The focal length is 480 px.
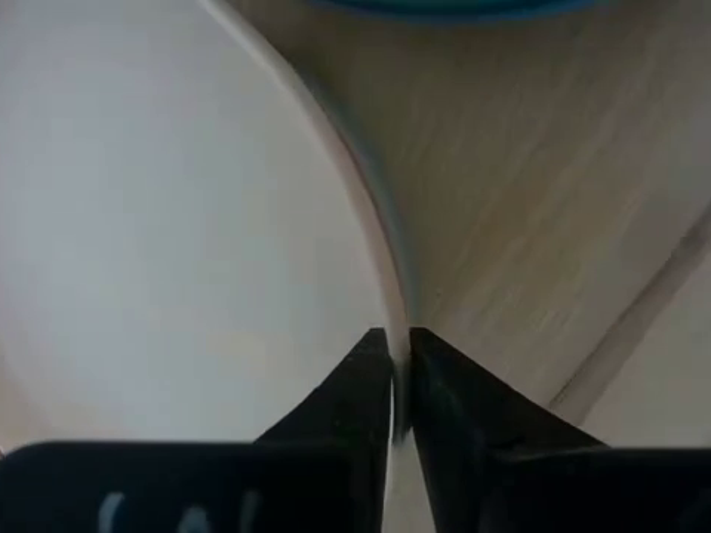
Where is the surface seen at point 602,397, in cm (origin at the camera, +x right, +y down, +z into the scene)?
(9.7, 5.2, 18.5)

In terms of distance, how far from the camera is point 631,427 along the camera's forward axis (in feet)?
0.607

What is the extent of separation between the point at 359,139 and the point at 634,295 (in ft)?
0.384

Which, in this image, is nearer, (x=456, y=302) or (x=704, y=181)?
(x=704, y=181)

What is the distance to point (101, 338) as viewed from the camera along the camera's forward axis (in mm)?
164

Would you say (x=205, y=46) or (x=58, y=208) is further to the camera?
(x=58, y=208)

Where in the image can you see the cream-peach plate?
[108,208]

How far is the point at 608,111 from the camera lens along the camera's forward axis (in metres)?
0.158

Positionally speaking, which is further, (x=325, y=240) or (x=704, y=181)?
(x=704, y=181)

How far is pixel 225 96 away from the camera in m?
0.119

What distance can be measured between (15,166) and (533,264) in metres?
0.180

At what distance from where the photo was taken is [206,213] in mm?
137

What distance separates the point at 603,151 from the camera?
162 mm

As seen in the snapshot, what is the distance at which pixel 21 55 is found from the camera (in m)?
0.136

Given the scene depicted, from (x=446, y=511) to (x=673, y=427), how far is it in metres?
0.149

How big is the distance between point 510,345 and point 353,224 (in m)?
0.106

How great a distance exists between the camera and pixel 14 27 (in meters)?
0.132

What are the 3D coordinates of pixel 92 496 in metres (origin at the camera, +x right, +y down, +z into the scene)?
(-0.019, 0.017, 0.035)
